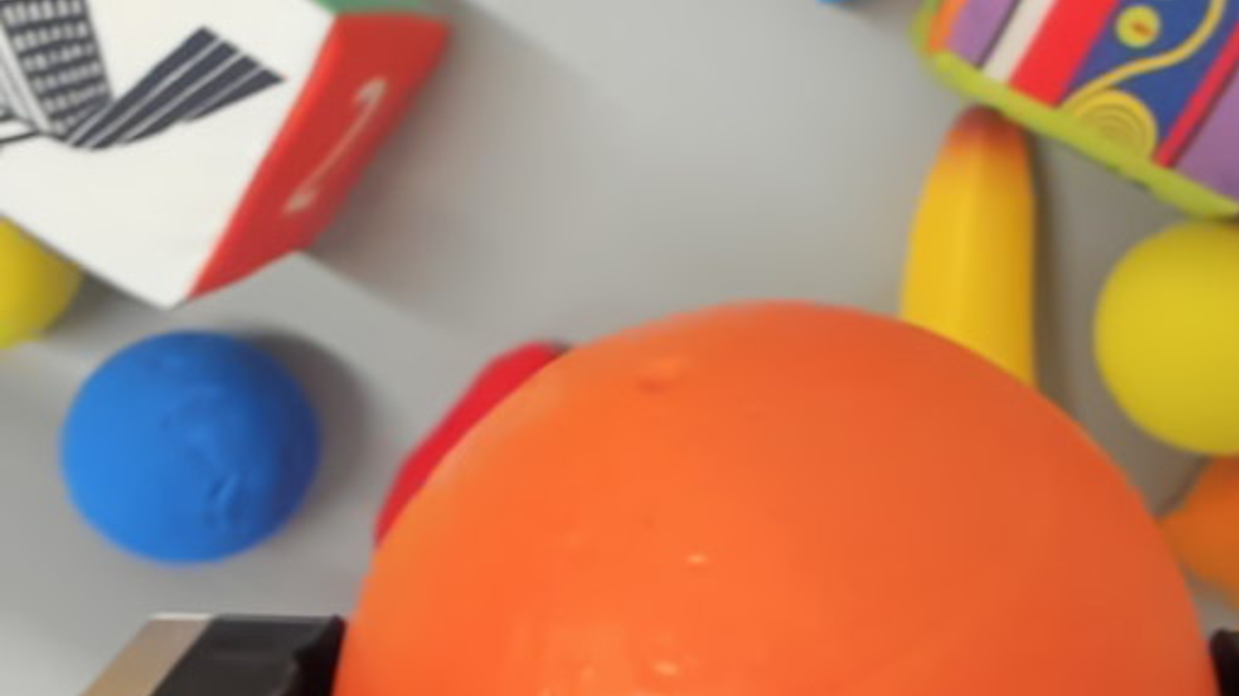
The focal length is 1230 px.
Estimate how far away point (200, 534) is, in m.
0.313
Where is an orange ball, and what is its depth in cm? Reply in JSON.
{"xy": [779, 614], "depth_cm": 7.9}
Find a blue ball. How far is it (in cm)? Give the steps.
Location: (190, 437)
Edge pixels: (190, 333), (190, 561)
Size in the image = 561 − 333 = 228 px
Real size ≈ 5.8 cm
Depth = focal length × real size / size in the image = 1230 × 5.8 / 228 = 31.3 cm
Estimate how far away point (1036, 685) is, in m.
0.081
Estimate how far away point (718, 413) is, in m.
0.089
